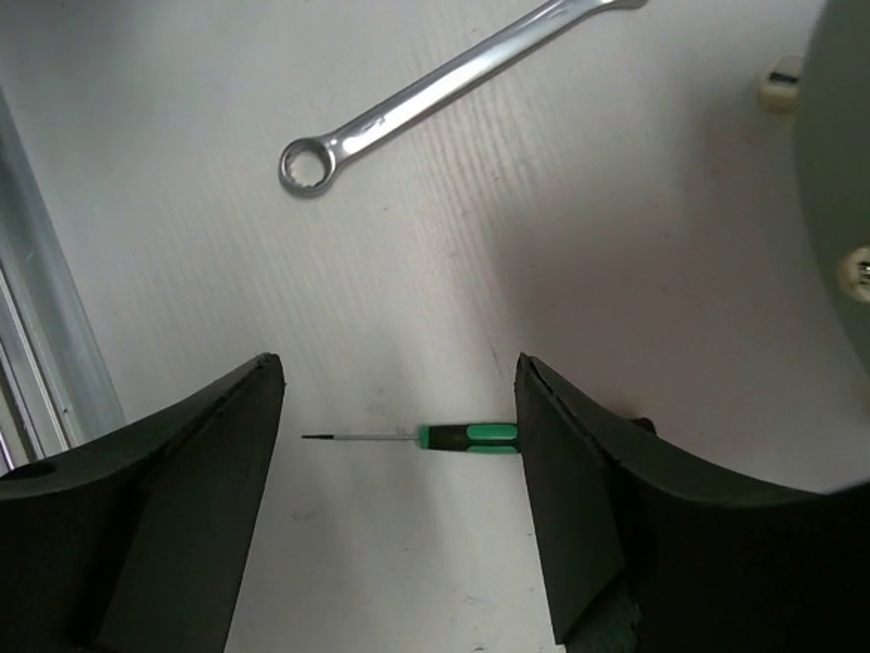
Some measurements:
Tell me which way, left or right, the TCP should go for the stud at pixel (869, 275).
Right
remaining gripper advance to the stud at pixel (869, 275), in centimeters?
5.3 centimeters
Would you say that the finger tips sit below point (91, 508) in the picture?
No
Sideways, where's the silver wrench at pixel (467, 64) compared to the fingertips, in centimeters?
Right: 2.4 centimeters
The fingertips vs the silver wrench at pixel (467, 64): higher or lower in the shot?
Lower
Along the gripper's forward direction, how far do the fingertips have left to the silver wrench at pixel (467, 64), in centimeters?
15.5 centimeters
